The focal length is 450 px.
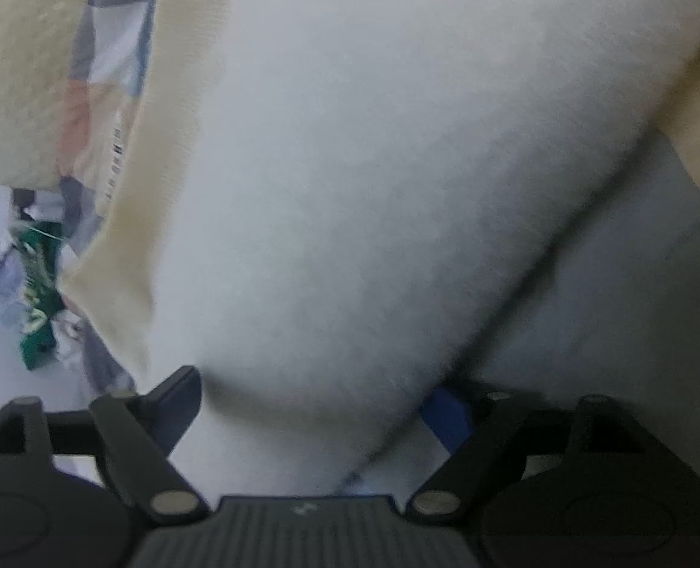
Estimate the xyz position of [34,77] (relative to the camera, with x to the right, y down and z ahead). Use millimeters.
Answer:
(-800, -531, 845)

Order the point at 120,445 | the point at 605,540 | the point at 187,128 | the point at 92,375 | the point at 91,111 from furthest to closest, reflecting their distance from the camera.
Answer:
1. the point at 91,111
2. the point at 92,375
3. the point at 187,128
4. the point at 120,445
5. the point at 605,540

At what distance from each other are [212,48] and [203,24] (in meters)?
0.02

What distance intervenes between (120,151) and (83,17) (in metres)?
0.27

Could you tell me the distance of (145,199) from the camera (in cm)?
33.4

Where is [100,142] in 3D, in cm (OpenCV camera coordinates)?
(-45.3, -25.9, 69.7)

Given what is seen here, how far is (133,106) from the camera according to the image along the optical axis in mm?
572

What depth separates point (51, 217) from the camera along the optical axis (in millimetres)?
1205

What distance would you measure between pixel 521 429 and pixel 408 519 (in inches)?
1.45

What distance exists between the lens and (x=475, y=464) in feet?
0.23

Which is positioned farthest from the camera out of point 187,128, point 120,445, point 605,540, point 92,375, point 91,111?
point 91,111

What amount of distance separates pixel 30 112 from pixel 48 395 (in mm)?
868

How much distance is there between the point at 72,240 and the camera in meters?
0.84

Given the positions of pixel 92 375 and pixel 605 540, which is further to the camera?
pixel 92 375

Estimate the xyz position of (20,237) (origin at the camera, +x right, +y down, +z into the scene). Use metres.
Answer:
(-1.097, -0.150, 1.192)

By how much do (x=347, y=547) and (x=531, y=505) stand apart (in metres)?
0.03

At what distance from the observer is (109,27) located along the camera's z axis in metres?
0.58

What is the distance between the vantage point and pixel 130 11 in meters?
0.56

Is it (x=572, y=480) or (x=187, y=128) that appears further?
(x=187, y=128)

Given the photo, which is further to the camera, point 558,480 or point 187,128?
point 187,128

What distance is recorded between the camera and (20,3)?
68.9cm

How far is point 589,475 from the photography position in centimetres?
6.0

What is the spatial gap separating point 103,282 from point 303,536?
1.276 feet
